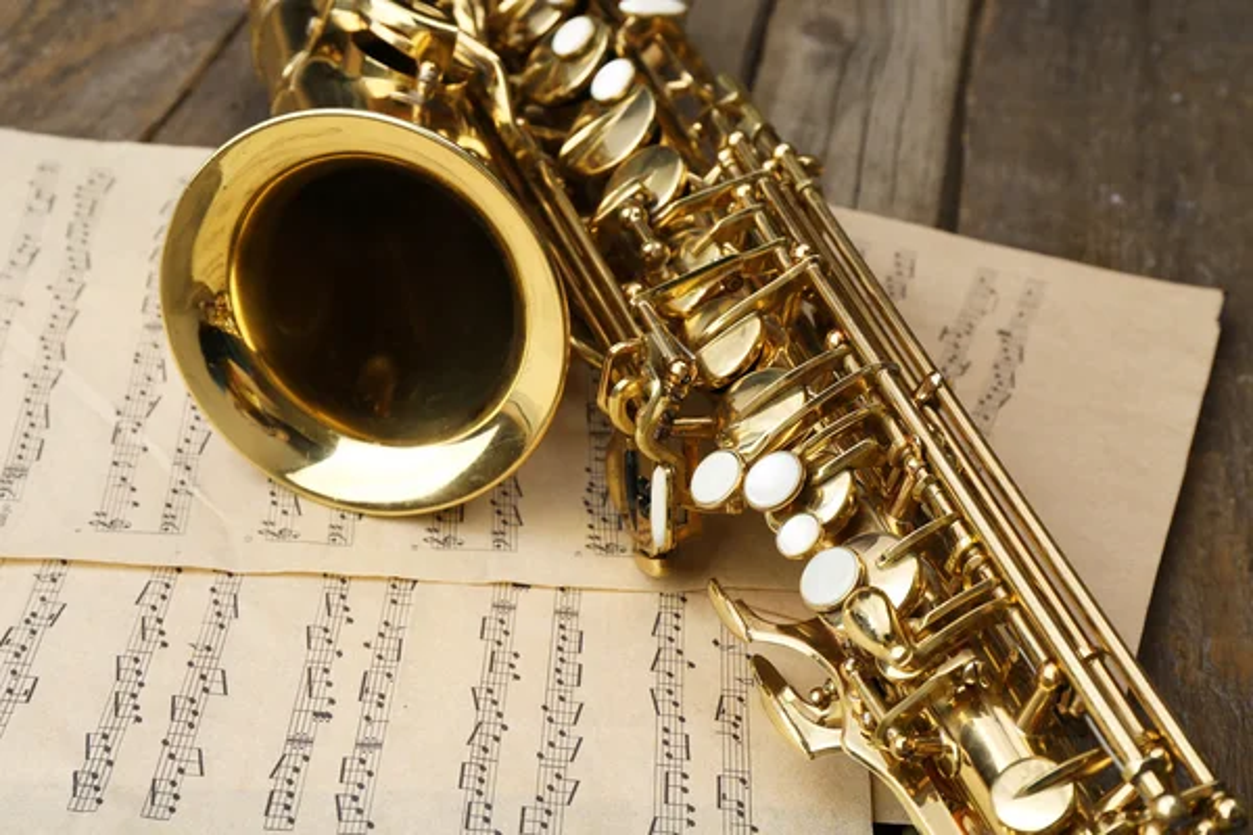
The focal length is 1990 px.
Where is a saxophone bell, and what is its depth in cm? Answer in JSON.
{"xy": [364, 312], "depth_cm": 56.7}
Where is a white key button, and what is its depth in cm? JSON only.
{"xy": [660, 508], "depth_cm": 53.6}
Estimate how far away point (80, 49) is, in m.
0.692
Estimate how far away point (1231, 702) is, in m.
0.552
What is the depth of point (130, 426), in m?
0.589
